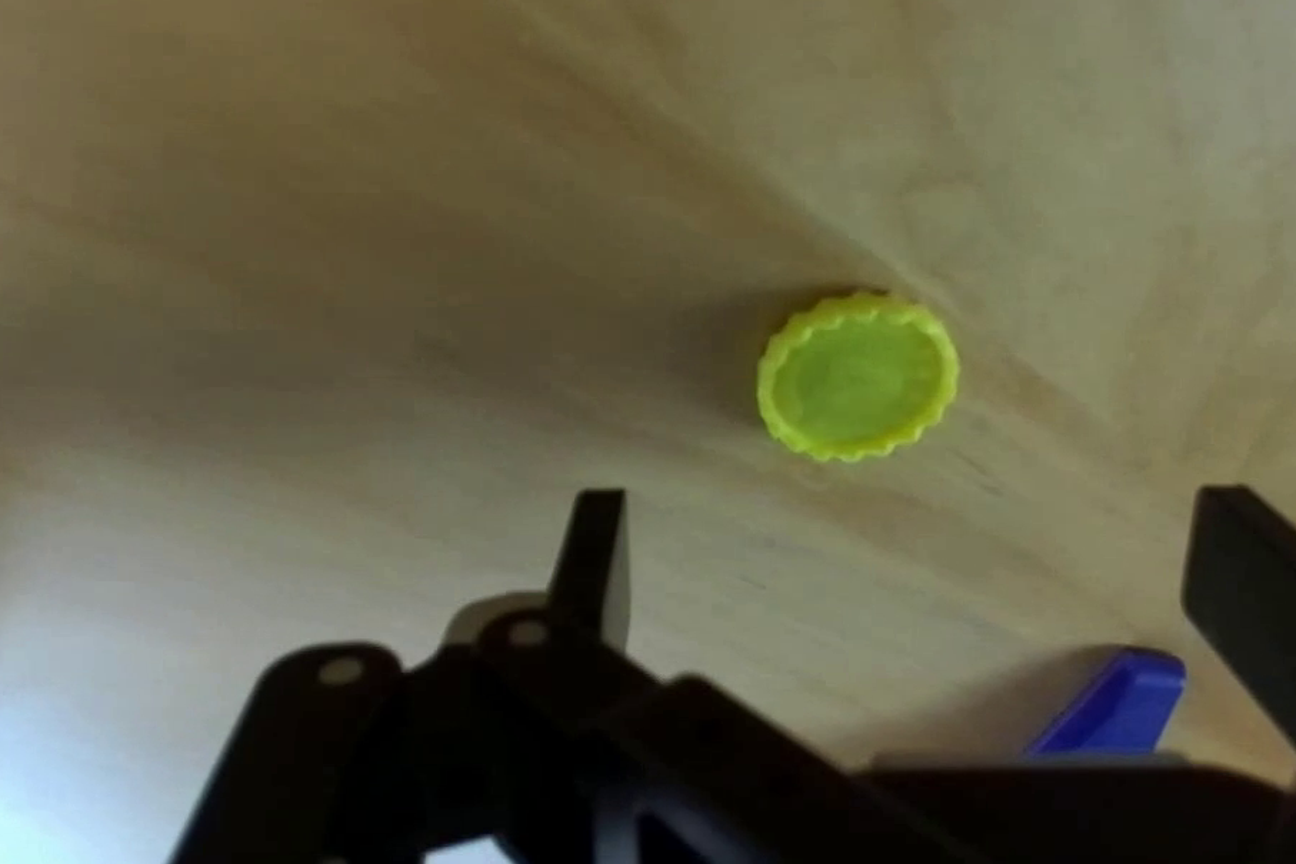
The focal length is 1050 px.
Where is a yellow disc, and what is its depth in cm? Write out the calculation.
Location: (859, 376)
Edges: (756, 398), (957, 354)
Size in the image = sqrt((957 - 756)^2 + (398 - 354)^2) = 206 px
Real size: about 3.2 cm
Depth = focal length * real size / size in the image = 1050 * 3.2 / 206 = 16.3 cm
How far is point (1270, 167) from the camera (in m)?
0.151
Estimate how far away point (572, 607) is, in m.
0.122
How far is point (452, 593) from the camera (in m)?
0.202
